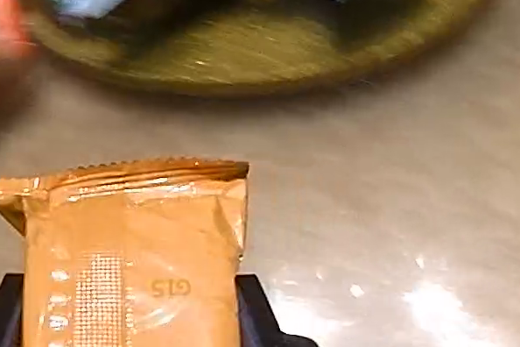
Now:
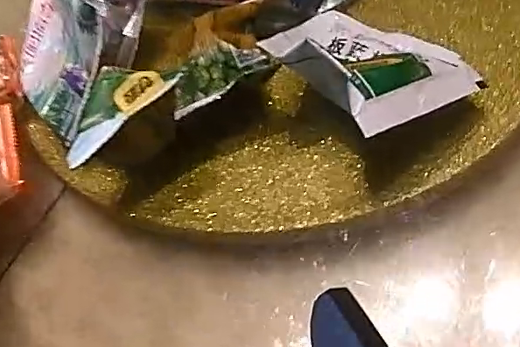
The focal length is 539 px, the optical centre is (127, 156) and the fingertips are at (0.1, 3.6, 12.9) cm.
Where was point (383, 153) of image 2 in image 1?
[348, 31]
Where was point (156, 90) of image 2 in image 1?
out of view
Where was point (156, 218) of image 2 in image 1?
[145, 75]
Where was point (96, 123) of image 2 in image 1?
out of view
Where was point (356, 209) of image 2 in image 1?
[324, 67]
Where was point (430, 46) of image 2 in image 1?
out of view
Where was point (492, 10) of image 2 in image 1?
out of view
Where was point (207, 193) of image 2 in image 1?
[194, 54]
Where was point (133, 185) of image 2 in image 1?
[126, 51]
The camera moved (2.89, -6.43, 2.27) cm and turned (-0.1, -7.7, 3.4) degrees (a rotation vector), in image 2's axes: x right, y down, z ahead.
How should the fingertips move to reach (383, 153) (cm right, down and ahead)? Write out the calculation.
Match in image 1: (348, 31)
Lens distortion: too large to triangulate
Depth by eye ≈ 18.9 cm
Right of the camera ≈ 9.8 cm
Down from the camera ≈ -0.1 cm
From the fingertips = (right, down, depth) − fingertips = (9.8, -0.1, 18.9) − (0.1, 3.6, 12.9) = (9.7, -3.7, 6.0) cm
Between the fingers? no
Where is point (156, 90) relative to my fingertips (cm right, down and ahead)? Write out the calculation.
Match in image 1: out of view, so can't triangulate
Depth by eye ≈ 19.7 cm
Right of the camera = (x − centre x) × depth / focal length = (156 − 127) × 19.7 / 539 = 1.1 cm
Down from the camera = (y − centre y) × depth / focal length = (90 − 156) × 19.7 / 539 = -2.4 cm
From the fingertips = (right, down, depth) − fingertips = (1.1, -2.4, 19.7) − (0.1, 3.6, 12.9) = (1.0, -6.0, 6.8) cm
Between the fingers? no
